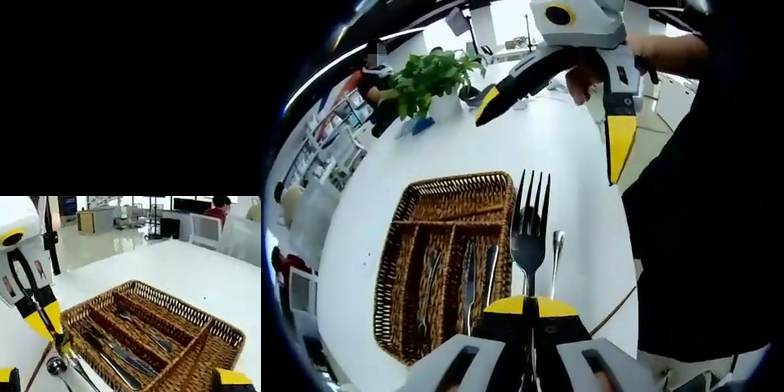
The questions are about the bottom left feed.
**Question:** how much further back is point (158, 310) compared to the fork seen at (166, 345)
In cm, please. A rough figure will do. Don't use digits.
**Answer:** Eleven centimetres

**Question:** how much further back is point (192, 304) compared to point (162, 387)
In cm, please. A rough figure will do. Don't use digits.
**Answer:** Twenty-four centimetres

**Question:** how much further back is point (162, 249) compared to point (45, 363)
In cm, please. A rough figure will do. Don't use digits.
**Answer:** Sixty-six centimetres

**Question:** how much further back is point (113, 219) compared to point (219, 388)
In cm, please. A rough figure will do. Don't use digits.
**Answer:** Five hundred eleven centimetres

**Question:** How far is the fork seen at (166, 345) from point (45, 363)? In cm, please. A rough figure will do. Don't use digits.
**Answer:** Twenty-six centimetres

